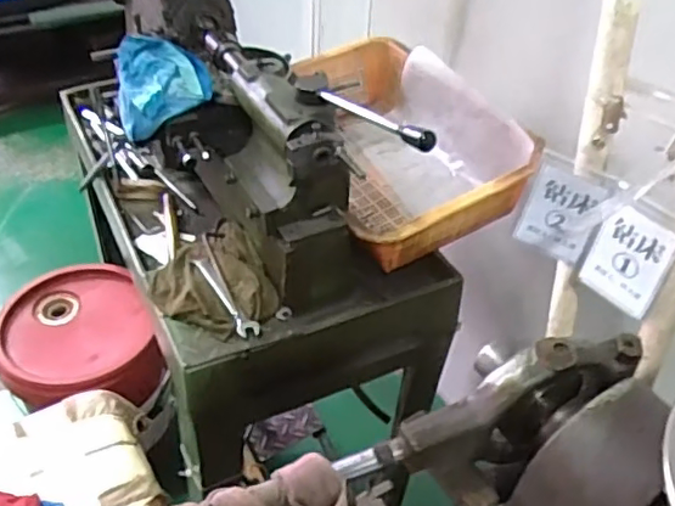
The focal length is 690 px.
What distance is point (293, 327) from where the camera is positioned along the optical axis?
2.560 feet

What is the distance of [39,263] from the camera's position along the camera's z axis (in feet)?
6.66

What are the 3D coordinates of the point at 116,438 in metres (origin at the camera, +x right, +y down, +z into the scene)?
(-0.233, 0.195, 0.710)

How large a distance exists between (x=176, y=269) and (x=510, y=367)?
0.49m

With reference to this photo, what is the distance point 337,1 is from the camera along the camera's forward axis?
1528mm

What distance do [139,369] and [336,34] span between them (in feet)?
2.83

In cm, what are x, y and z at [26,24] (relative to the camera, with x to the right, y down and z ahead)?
(-107.8, -79.0, 231.8)

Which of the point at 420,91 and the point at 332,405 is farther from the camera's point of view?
the point at 332,405

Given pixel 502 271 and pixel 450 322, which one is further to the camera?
pixel 502 271

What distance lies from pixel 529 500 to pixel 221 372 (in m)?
0.42

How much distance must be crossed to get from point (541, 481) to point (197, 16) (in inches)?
29.41

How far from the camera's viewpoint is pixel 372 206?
0.98 m

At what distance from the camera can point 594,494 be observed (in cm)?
39.3

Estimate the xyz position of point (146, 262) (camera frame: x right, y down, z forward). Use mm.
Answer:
(-256, 12, 906)

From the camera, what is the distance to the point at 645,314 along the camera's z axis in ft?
1.88

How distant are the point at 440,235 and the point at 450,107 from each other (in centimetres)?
24.4

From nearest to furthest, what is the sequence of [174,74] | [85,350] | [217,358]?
1. [217,358]
2. [174,74]
3. [85,350]

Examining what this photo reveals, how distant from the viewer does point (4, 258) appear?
1904 millimetres

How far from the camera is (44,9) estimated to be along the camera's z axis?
231.7cm

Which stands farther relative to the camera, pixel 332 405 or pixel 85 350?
pixel 332 405

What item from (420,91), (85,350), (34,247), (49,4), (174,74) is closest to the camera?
(174,74)

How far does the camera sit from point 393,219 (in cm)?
96.6

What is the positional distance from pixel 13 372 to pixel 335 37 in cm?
98.2
